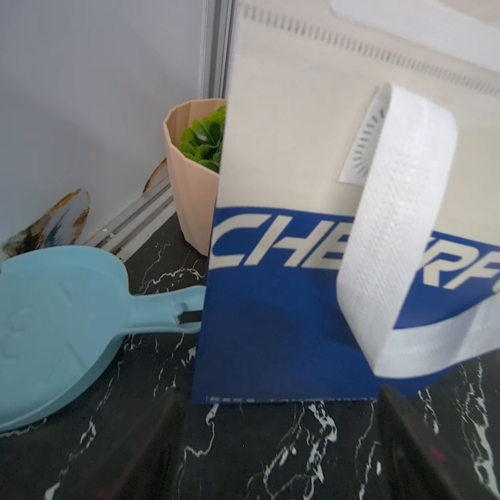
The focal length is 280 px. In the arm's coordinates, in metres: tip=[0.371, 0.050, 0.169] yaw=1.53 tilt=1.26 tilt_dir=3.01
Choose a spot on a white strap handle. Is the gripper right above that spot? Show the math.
White strap handle: at (411, 163)
Spot straight below the gripper: (221, 473)
Error right in the picture: about 0.018 m
Error up in the picture: about 0.040 m
Picture right, in the arm's axes = (cos(yaw), sin(yaw)) = (cos(1.53), sin(1.53)) = (0.041, 0.999)
Picture up, in the arm's axes = (-sin(yaw), cos(yaw)) = (-0.999, 0.041)
Move = error right * picture right + error up * picture up = 0.018 * (0.041, 0.999) + 0.040 * (-0.999, 0.041) = (-0.039, 0.020) m
Target = tip + move = (0.371, 0.050) + (-0.039, 0.020) = (0.332, 0.070) m
Distance to move = sqrt((-0.039)^2 + 0.020^2) = 0.044 m
Lined up (within 0.02 m)? 0.044 >= 0.02, so no
